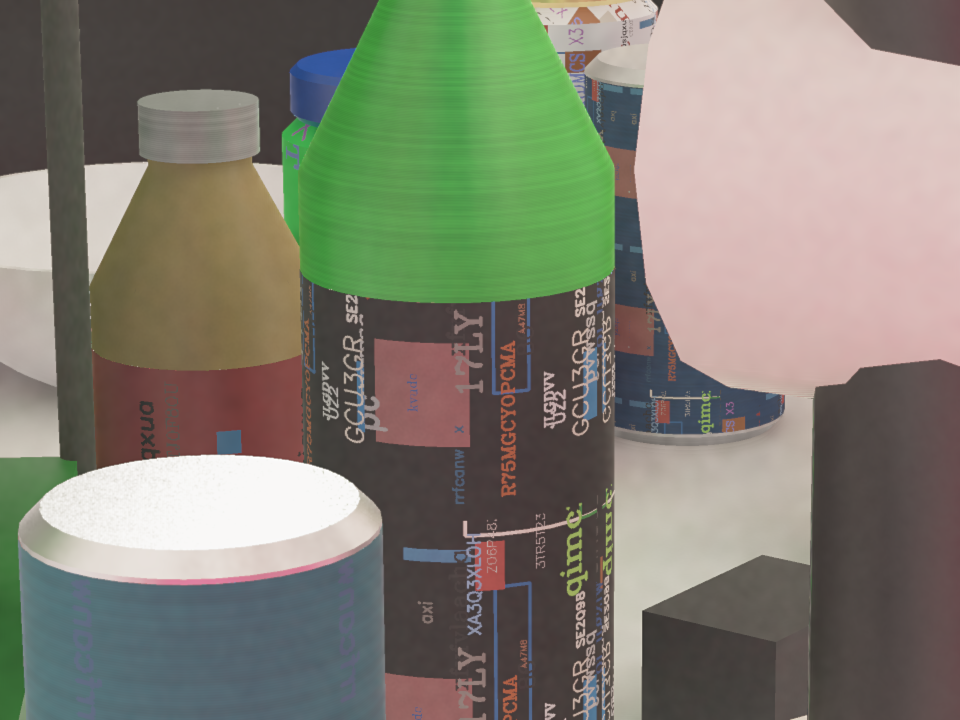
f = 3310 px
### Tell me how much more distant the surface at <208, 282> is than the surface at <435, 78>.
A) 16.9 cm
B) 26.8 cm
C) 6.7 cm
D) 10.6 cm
D

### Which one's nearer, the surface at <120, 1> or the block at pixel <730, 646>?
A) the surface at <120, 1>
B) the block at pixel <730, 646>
B

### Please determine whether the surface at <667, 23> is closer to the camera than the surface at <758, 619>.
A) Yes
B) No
A

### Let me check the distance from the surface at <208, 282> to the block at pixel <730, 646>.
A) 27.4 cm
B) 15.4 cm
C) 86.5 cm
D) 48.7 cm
B

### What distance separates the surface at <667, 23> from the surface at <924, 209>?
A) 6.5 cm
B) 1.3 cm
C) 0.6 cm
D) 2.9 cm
A

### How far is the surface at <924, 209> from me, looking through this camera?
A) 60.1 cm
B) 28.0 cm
A

